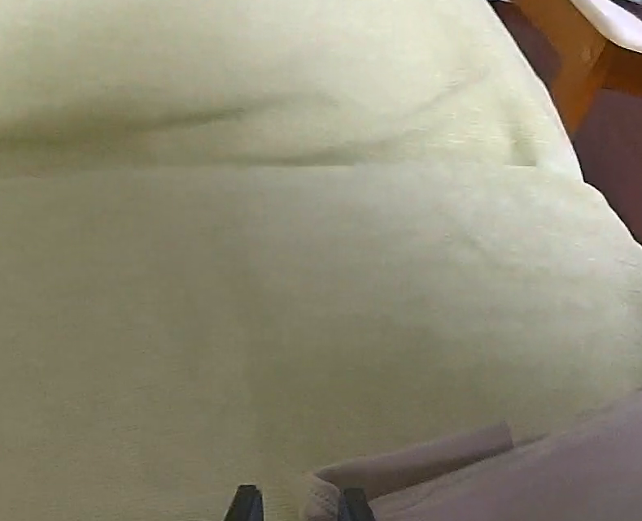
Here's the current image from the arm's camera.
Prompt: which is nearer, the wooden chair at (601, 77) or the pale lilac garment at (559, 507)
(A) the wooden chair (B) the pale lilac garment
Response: B

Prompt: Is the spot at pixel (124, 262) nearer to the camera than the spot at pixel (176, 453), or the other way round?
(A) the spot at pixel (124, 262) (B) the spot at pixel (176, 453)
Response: B

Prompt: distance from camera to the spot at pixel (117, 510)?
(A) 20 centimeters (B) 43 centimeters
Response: A

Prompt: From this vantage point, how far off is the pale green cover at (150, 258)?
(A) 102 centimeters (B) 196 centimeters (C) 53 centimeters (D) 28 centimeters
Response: D

